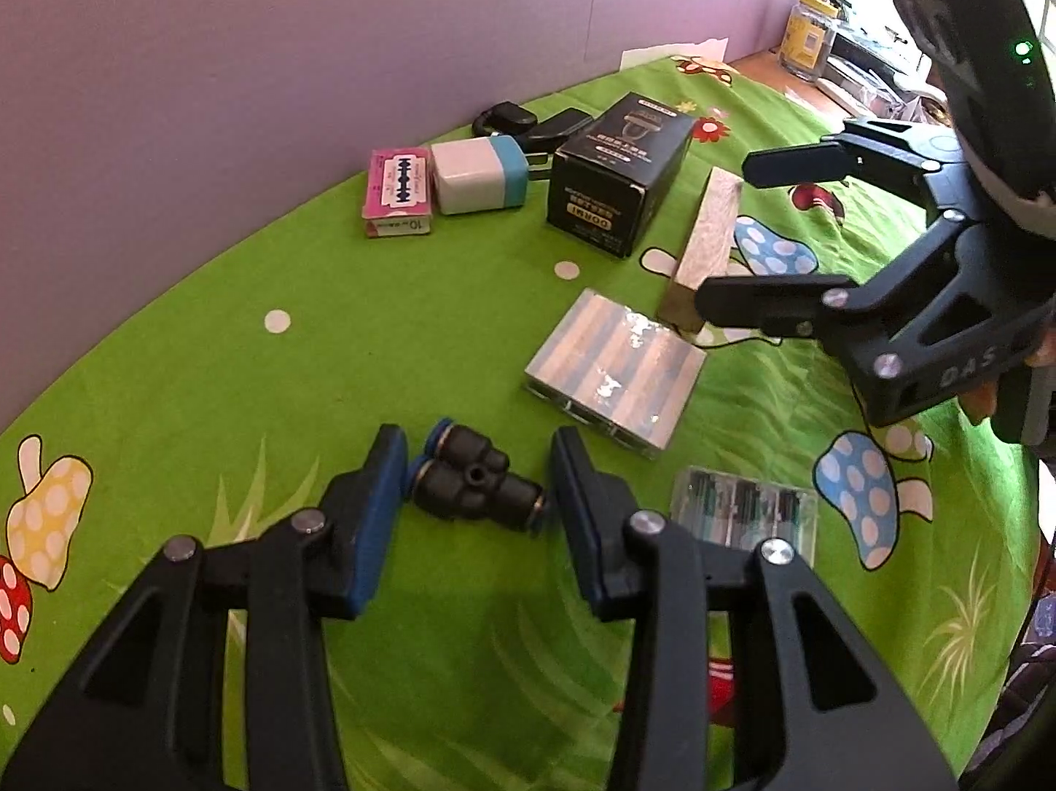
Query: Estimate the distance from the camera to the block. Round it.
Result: ~6 inches
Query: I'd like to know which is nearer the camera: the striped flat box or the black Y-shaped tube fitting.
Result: the black Y-shaped tube fitting
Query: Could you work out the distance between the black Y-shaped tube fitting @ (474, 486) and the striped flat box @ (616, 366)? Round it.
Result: ~2 inches
